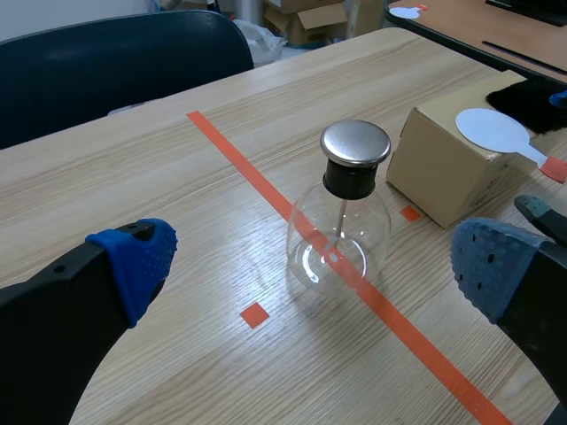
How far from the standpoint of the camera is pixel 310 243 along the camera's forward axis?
29.4 cm

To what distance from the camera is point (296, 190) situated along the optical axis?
1.370 ft

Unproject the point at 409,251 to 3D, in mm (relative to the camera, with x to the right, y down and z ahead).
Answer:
(132, 34, 371)

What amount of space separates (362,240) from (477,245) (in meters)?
0.20

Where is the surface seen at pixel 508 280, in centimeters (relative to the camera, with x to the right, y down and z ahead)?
(5.2, 1.4, 8.1)

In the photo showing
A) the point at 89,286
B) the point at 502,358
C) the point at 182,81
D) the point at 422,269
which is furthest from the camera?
the point at 182,81

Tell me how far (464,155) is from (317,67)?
36.8cm

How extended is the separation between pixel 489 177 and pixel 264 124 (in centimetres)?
29.5

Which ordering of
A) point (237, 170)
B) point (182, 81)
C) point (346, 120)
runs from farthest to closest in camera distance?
point (182, 81), point (237, 170), point (346, 120)

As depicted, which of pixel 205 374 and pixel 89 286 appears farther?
pixel 205 374

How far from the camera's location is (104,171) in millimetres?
426

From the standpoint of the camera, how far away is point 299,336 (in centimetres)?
30.7

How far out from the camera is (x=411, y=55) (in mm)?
660

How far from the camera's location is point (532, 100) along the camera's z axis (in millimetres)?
367

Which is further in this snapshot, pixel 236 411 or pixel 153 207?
pixel 153 207

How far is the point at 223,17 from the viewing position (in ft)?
2.01

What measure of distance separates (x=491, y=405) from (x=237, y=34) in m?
0.65

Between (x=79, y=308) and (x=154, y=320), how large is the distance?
25.6 cm

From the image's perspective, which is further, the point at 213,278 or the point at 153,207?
the point at 153,207

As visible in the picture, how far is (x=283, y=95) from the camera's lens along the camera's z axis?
21.60 inches

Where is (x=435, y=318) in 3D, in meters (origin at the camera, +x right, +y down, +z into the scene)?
(0.139, 0.092, 0.323)

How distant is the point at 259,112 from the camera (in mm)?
517

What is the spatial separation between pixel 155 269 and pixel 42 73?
21.52 inches
